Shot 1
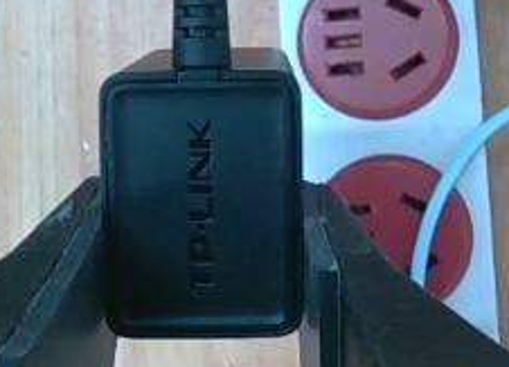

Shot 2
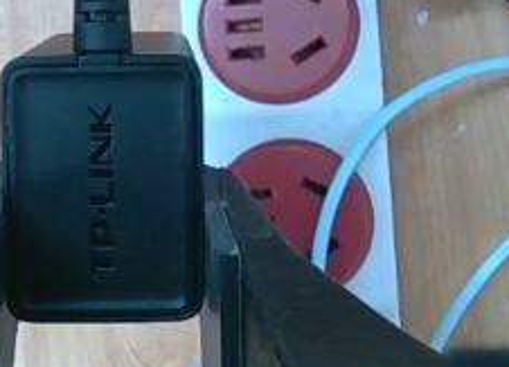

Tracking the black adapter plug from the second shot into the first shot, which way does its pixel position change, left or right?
right
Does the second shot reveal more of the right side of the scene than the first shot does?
yes
